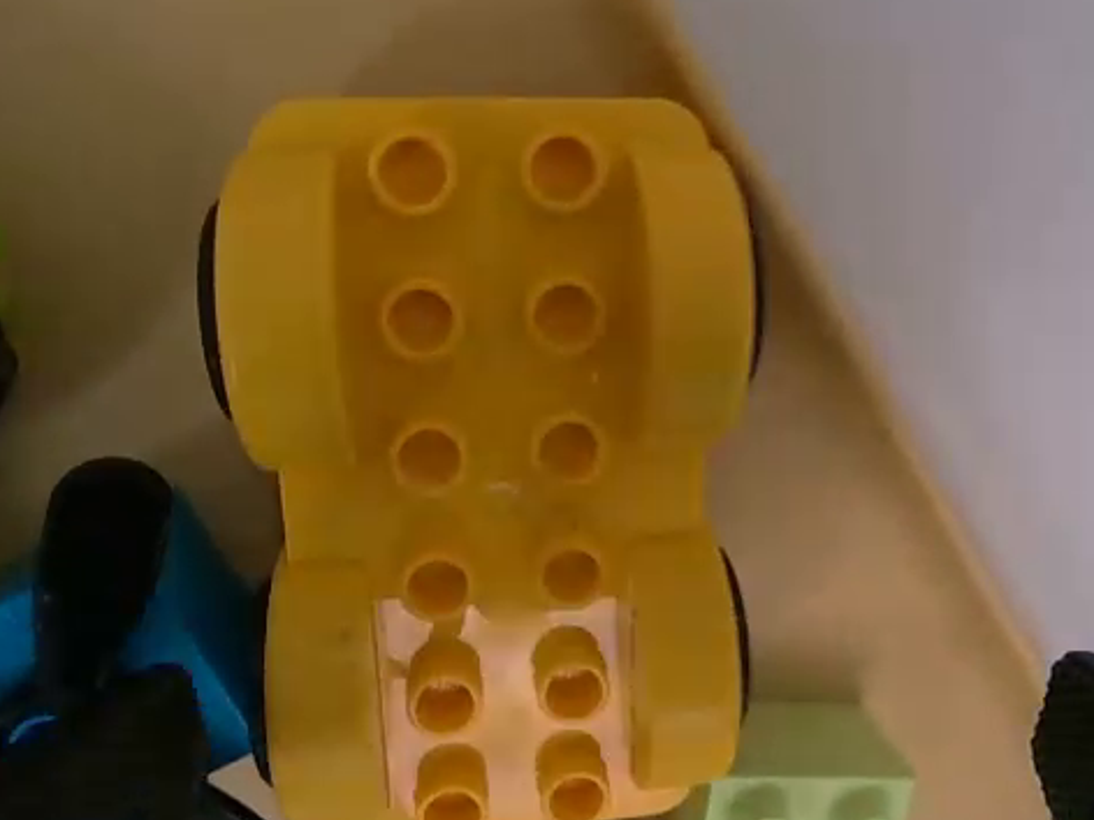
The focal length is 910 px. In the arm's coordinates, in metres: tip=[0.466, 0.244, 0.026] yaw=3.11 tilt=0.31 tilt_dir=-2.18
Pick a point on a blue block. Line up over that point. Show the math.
Blue block: at (198, 619)
Where the gripper would land: (599, 630)
Error right in the image ≈ -0.049 m
Error up in the image ≈ 0.002 m
Image right, in the arm's axes = (cos(yaw), sin(yaw)) = (cos(3.11), sin(3.11)) = (-1.000, 0.032)
Image up, in the arm's axes = (-sin(yaw), cos(yaw)) = (-0.032, -1.000)
Move = error right × image right + error up × image up = -0.049 × (-1.000, 0.032) + 0.002 × (-0.032, -1.000) = (0.049, -0.004) m
Target = tip + move = (0.466, 0.244) + (0.049, -0.004) = (0.515, 0.240) m
Length of the move = √(0.049² + (-0.004)²) = 0.049 m
Lined up already (within 0.02 m)? 0.049 ≥ 0.02, so no
